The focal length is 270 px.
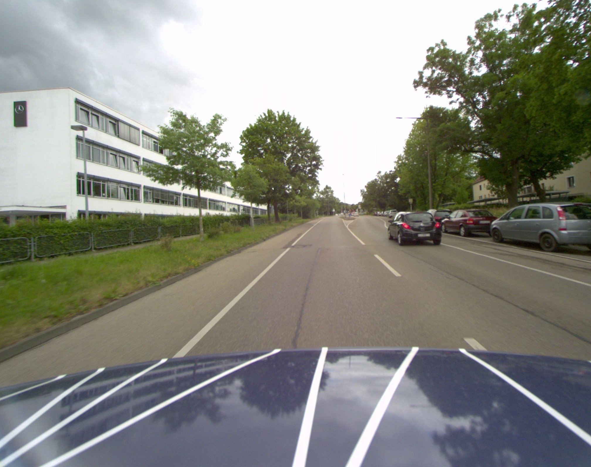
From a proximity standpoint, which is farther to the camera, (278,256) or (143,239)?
(143,239)

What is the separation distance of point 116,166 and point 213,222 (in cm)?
1621

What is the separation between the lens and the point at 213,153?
40.4 ft

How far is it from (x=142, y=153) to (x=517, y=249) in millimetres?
40981

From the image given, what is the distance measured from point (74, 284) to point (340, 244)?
32.3 ft

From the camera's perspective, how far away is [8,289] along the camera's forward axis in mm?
5990

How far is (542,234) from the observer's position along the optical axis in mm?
7959

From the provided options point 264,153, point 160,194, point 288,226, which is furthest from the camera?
point 160,194

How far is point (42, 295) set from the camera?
538cm

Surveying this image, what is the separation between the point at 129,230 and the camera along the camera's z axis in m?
15.9

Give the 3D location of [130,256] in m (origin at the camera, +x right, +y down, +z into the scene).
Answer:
(-5.14, 0.69, 9.24)

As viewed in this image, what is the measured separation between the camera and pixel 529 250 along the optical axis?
8747 mm

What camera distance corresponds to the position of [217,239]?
13.8m

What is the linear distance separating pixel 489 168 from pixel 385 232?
12.9m

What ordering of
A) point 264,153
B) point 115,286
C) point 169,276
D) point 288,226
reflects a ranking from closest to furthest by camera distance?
point 115,286 → point 169,276 → point 288,226 → point 264,153

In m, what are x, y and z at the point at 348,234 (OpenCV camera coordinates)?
(3.76, 0.07, 18.14)

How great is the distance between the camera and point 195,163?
12.3 m

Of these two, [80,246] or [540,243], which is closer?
[540,243]

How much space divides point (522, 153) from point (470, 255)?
16.2 m

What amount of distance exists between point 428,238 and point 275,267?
222 inches

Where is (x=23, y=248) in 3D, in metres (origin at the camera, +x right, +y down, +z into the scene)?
(-9.59, 0.47, 10.83)

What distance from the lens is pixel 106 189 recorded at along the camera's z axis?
31709 millimetres

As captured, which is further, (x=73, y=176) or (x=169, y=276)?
(x=73, y=176)
